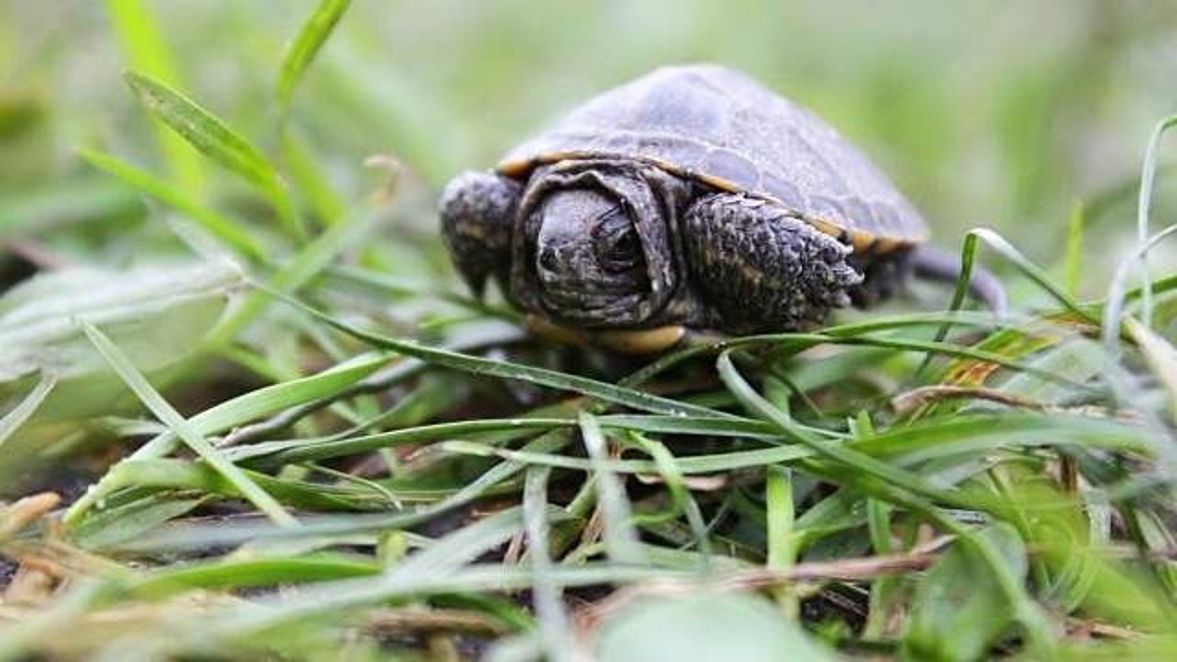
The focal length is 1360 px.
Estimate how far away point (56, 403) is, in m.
0.086
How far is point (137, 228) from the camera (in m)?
0.123
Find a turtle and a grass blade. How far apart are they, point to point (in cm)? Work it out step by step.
Turtle: pixel (683, 219), depth ≈ 9.4 cm
Grass blade: pixel (186, 429), depth ≈ 7.9 cm
Offset in the image plane ≈ 3.3 cm
Depth offset = 9.4 - 7.9 = 1.5 cm
Total distance = √(offset in the image plane² + depth offset²) = √(3.3² + 1.5²) = 3.6 cm
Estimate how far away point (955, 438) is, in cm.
7.4
